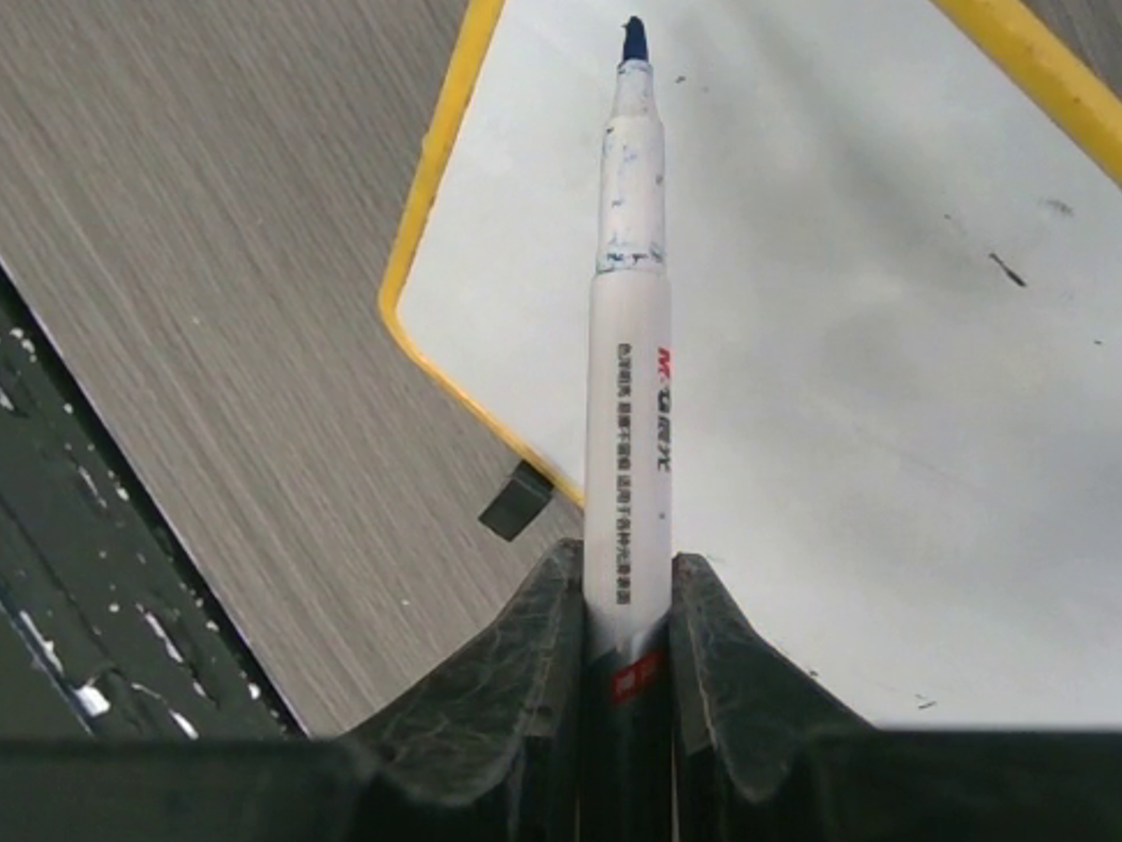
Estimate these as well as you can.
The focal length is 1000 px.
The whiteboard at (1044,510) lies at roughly 0.187m from the camera.
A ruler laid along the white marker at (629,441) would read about 0.081m.
